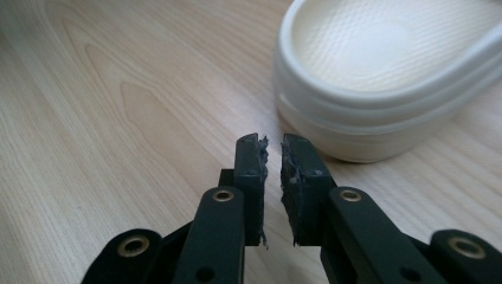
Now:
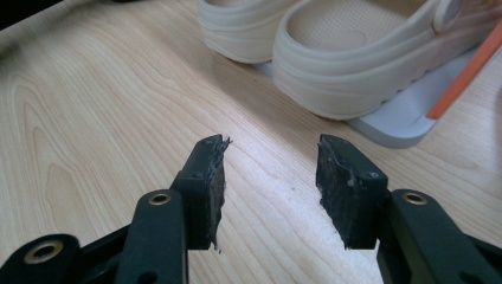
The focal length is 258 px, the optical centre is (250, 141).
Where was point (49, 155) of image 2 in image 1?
[115, 73]
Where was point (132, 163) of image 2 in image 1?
[231, 75]
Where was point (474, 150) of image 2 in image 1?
out of view
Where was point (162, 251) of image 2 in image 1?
on the gripper
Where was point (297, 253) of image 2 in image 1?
[488, 158]
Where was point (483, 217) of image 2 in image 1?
out of view
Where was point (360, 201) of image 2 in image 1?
on the gripper
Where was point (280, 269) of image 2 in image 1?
[471, 176]
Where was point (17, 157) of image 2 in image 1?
[74, 78]
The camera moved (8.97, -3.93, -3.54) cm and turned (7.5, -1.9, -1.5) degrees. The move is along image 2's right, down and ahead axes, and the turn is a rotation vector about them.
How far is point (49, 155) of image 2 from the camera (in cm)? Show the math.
Same point in image 1: (115, 73)
Lens distortion: small
With the camera's turn undone = (115, 73) rotated by (-7.5, 1.9, 1.5) degrees = (130, 106)
Parallax in x = 130 - 49 = 81 px
Pixels from centre = 130 - 250 = -120 px
Depth = (focal length × move right - pixels from centre × move ahead) / parallax = (258 × 8.97 - (-120) × (-3.54)) / 81 = (2314.26 - 424.8) / 81 = 1889.46 / 81 = 23.3 cm
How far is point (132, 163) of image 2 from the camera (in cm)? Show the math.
Same point in image 1: (231, 75)
Lens distortion: small
With the camera's turn undone = (231, 75) rotated by (-7.5, 1.9, 1.5) degrees = (241, 110)
Parallax in x = 241 - 132 = 109 px
Pixels from centre = 241 - 250 = -9 px
Depth = (focal length × move right - pixels from centre × move ahead) / parallax = (258 × 8.97 - (-9) × (-3.54)) / 109 = (2314.26 - 31.86) / 109 = 2282.4 / 109 = 20.9 cm
